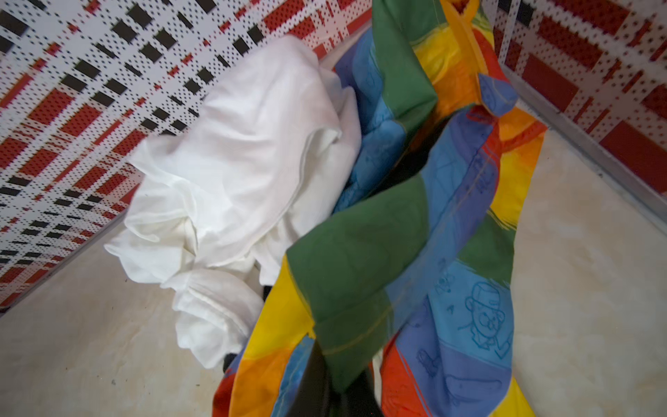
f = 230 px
Need the camera-distance difference: the spot at (140, 118) minus the spot at (561, 118).
My estimate is 5.4 in.

Looking at this photo, what's the depth of the spot at (163, 68)?
Depth: 14.4 in.

Give me the depth of the spot at (595, 371).
Roughly 6.9 in.

Which is nearest the camera out of the spot at (125, 330) and the spot at (572, 397)?
the spot at (572, 397)

For this image, determine the depth of the spot at (165, 344).
Close to 13.5 in.

What's the spatial distance between the spot at (140, 118) and the spot at (165, 344)?
I'd say 14.0 in.

